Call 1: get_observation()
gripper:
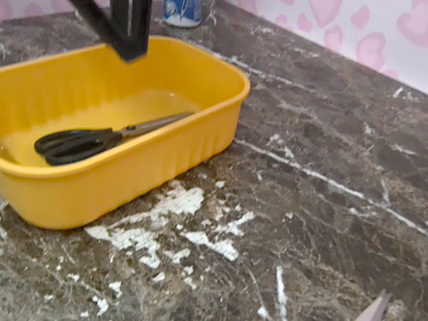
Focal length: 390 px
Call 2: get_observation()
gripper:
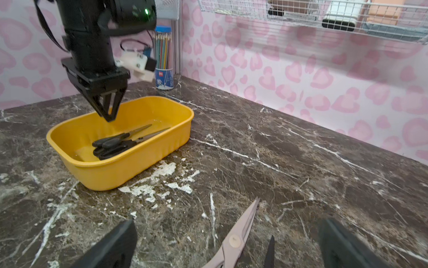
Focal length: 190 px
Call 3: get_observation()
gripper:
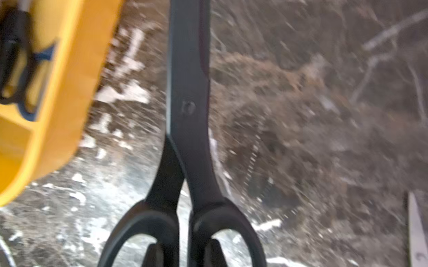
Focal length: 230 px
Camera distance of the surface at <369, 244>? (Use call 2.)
0.270 m from the camera.
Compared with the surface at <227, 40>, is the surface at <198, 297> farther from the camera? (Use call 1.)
nope
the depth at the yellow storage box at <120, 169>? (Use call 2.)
That's 0.312 m.
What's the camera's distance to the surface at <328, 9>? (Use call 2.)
I'd estimate 0.368 m.
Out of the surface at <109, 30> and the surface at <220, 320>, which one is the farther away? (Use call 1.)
The surface at <220, 320> is further away.
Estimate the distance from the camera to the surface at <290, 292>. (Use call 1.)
Somewhere near 0.285 m.
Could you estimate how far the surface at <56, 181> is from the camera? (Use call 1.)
It's 0.277 m away.
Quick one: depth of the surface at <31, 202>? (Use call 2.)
The depth is 0.303 m.
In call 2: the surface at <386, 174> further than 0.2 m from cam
yep
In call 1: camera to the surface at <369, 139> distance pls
Roughly 0.460 m.
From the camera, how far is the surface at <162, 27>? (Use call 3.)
0.174 m.
